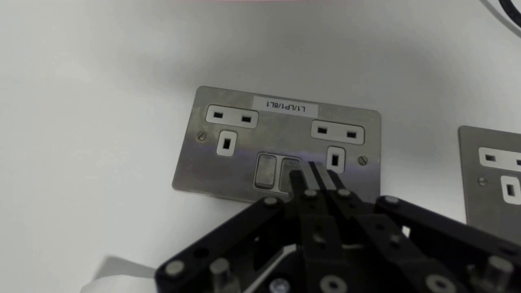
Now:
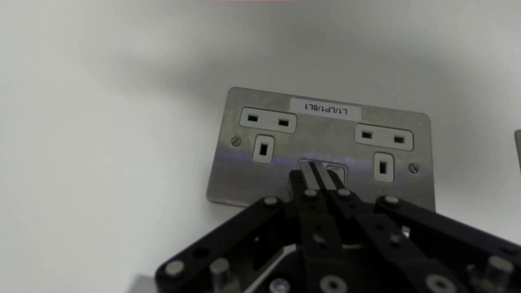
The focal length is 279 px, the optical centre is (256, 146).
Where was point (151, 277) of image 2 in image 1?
[120, 258]
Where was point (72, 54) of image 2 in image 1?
[53, 56]
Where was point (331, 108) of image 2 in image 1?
[290, 105]
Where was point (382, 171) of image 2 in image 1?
[334, 163]
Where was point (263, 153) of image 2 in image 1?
[226, 147]
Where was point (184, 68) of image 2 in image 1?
[156, 68]
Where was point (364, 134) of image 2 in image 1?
[319, 129]
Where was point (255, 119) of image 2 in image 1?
[220, 115]
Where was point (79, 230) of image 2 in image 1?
[57, 216]
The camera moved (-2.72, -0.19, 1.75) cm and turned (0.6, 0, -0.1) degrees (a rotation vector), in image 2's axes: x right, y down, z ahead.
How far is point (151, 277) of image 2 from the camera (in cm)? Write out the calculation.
In image 1: (120, 258)
Lens distortion: small
With the camera's turn undone = (120, 258) rotated by (-0.6, 0, 0.1) degrees = (119, 261)
Parallax in x = 119 - 151 = -32 px
Pixels from centre = 119 - 256 = -137 px
Depth = (focal length × move right - pixels from centre × move ahead) / parallax = (279 × (-2.72) - (-137) × 1.75) / (-32) = (-758.88 - (-239.75)) / (-32) = -519.13 / (-32) = 16.2 cm
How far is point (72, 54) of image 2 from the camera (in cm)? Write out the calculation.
In image 1: (53, 56)
Lens distortion: small
With the camera's turn undone = (53, 56) rotated by (-0.6, 0, 0.1) degrees = (54, 59)
Parallax in x = 54 - 72 = -18 px
Pixels from centre = 54 - 256 = -202 px
Depth = (focal length × move right - pixels from centre × move ahead) / parallax = (279 × (-2.72) - (-202) × 1.75) / (-18) = (-758.88 - (-353.5)) / (-18) = -405.38 / (-18) = 22.5 cm
